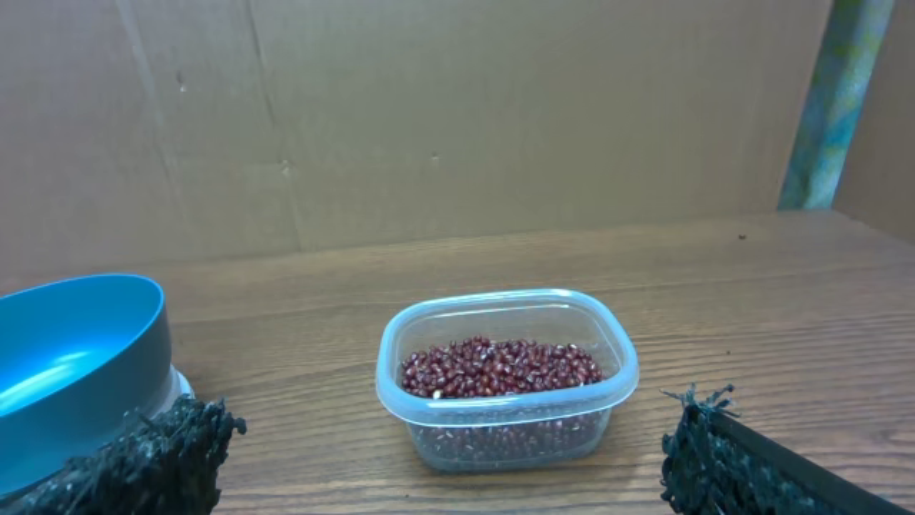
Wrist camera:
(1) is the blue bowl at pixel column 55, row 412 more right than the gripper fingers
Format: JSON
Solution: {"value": false}
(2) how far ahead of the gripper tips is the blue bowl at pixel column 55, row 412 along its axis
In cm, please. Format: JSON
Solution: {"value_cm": 11.2}
